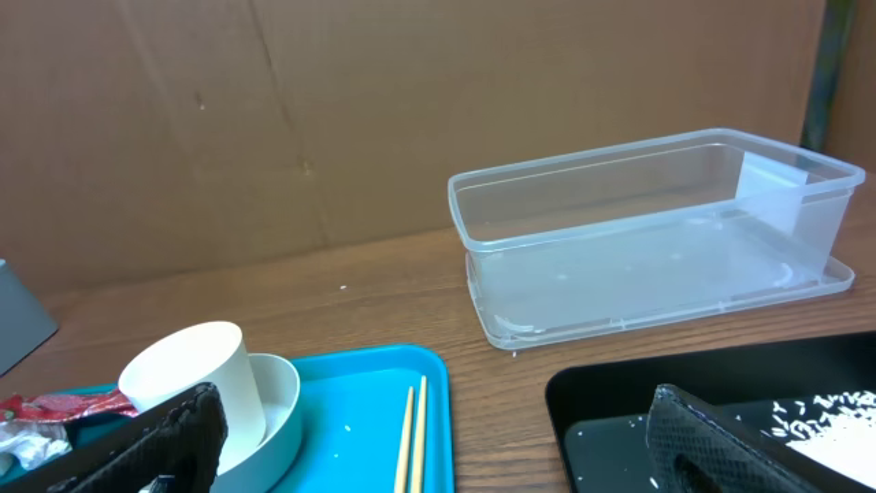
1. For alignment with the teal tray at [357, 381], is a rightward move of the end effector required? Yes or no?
no
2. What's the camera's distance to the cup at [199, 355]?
~291 mm
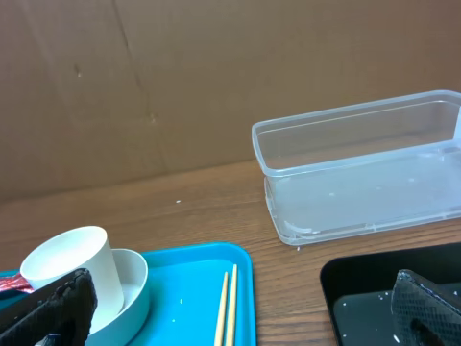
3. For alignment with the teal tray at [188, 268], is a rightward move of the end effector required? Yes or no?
no
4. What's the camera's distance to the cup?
~292 mm
